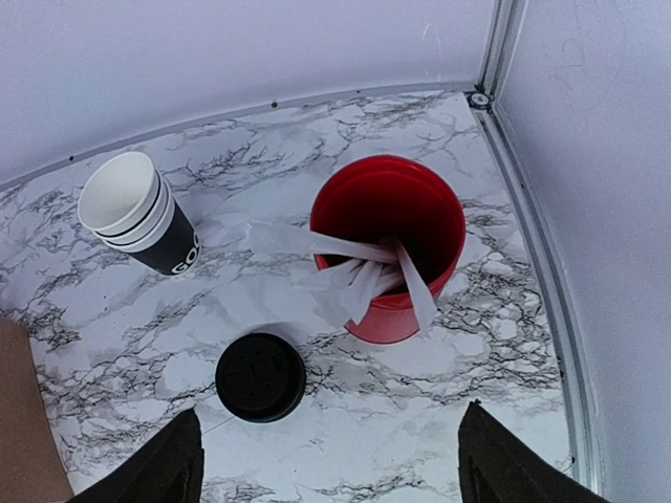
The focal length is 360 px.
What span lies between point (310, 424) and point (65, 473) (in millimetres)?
331

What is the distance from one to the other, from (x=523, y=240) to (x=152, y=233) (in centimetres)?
39.3

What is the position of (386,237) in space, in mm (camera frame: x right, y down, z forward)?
(57, -11, 346)

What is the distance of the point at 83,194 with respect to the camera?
0.295 metres

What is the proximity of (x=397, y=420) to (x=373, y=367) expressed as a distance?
2.28 inches

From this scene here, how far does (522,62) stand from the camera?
16.15 inches

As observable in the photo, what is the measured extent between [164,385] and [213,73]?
0.423m

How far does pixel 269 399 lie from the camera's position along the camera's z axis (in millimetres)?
306

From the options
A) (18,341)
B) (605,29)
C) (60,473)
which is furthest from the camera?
(18,341)

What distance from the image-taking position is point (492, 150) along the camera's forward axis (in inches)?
17.89

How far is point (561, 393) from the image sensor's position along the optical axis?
29.6cm

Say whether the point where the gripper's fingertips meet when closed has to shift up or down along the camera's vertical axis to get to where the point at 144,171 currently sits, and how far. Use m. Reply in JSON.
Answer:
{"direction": "up", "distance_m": 0.126}

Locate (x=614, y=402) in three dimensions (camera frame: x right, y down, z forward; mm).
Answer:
(315, 169, 284)

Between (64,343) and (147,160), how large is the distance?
29.0 cm

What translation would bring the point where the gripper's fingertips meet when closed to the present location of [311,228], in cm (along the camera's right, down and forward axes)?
(-1.1, -6.5, 14.3)

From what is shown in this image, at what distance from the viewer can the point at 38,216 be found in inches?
19.42

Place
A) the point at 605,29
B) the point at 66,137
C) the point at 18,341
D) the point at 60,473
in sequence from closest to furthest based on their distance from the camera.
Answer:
the point at 605,29
the point at 60,473
the point at 18,341
the point at 66,137

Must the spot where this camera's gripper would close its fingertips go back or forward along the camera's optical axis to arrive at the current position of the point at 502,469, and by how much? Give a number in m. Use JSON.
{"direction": "back", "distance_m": 0.028}

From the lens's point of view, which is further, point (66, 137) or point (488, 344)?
point (66, 137)

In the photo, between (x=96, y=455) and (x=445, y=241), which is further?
(x=96, y=455)

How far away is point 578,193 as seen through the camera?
13.79 inches

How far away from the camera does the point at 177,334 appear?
0.374 metres

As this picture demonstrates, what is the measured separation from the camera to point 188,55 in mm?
434

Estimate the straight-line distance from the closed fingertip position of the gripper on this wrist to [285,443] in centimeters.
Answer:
26.2

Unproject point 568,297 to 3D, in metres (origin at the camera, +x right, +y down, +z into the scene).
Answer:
(0.303, 0.061, 0.382)

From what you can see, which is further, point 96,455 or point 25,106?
point 25,106

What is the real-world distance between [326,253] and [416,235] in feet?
0.458
